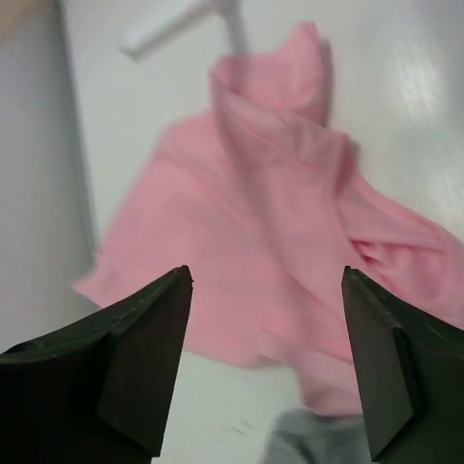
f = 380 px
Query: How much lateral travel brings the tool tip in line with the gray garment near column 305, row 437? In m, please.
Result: 0.030 metres to the right
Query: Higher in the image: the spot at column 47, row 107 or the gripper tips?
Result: the spot at column 47, row 107
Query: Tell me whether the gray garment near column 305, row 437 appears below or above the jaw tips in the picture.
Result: below
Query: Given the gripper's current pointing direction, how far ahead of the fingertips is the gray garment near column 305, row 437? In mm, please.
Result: 5 millimetres
